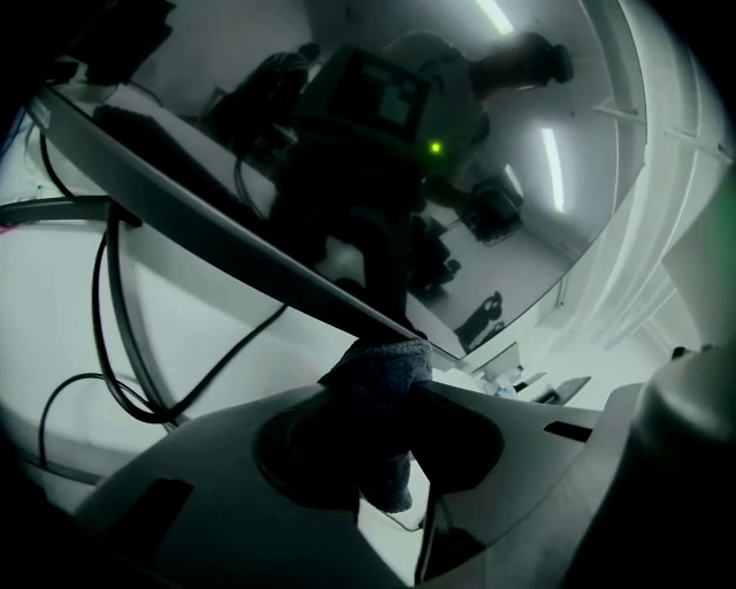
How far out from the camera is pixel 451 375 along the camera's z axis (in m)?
0.52

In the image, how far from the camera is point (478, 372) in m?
0.67

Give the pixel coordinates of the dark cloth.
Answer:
(389, 364)
